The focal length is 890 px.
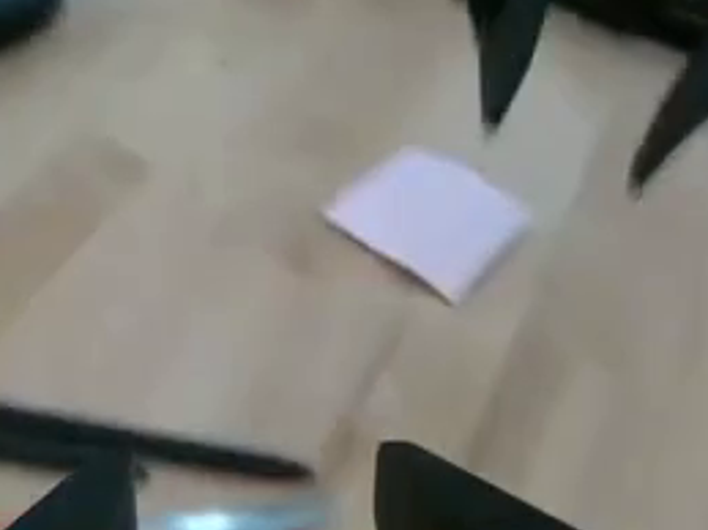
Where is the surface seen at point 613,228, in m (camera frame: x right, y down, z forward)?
(0.125, -0.017, 0.478)

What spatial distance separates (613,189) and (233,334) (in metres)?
0.23

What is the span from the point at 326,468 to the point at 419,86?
0.26m

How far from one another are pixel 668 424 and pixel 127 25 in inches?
13.72

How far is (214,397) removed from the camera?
0.35 meters

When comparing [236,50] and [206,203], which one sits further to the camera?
[236,50]

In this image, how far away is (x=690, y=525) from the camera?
36.5 centimetres

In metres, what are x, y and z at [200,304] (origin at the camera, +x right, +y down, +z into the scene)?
(-0.067, 0.017, 0.380)

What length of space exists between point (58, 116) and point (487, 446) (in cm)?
26.3

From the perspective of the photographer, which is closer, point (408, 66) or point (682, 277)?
point (682, 277)

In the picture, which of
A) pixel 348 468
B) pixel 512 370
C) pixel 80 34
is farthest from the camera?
pixel 80 34

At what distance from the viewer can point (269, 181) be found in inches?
17.43

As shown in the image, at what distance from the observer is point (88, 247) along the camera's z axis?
386 millimetres

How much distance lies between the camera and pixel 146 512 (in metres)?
0.31

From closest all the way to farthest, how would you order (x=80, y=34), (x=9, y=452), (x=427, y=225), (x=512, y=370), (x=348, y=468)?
(x=9, y=452), (x=348, y=468), (x=512, y=370), (x=427, y=225), (x=80, y=34)

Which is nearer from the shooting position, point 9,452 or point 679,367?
point 9,452

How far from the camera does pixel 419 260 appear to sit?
426mm

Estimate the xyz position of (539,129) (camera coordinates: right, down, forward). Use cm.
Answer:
(9.8, -7.3, 52.2)

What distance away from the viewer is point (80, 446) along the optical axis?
0.32m

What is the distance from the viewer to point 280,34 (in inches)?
20.95

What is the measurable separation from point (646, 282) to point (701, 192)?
0.09 m

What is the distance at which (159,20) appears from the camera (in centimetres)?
51.5

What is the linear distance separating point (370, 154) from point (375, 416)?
0.536 feet
